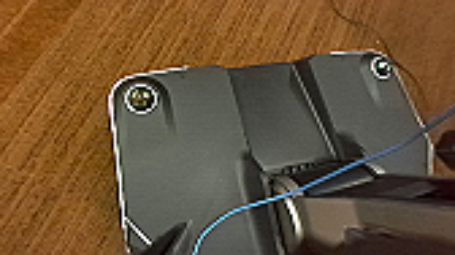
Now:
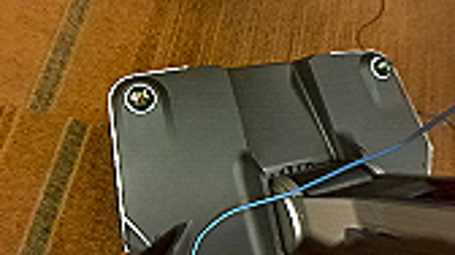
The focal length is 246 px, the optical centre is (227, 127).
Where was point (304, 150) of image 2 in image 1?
[306, 152]
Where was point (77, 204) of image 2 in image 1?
[78, 161]
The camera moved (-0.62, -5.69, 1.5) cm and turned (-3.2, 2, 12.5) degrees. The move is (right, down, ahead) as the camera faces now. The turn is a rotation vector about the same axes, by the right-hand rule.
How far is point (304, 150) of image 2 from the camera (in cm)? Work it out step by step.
Match in image 1: (306, 152)
Lens distortion: small
With the camera's turn undone = (306, 152) rotated by (3.2, -2, -12.5) degrees = (299, 122)
Parallax in y = 122 − 150 = -28 px
Pixels from centre = 122 − 127 = -5 px
Depth = (focal length × move down − pixels from centre × move ahead) / parallax = (246 × (-5.69) − (-5) × 1.5) / (-28) = (-1399.74 − (-7.5)) / (-28) = -1392.24 / (-28) = 49.7 cm
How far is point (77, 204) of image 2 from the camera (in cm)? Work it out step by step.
Match in image 1: (78, 161)
Lens distortion: small
With the camera's turn undone = (78, 161) rotated by (3.2, -2, -12.5) degrees = (77, 180)
Parallax in y = 180 − 204 = -24 px
Pixels from centre = 180 − 127 = 53 px
Depth = (focal length × move down − pixels from centre × move ahead) / parallax = (246 × (-5.69) − 53 × 1.5) / (-24) = (-1399.74 − 79.5) / (-24) = -1479.24 / (-24) = 61.6 cm
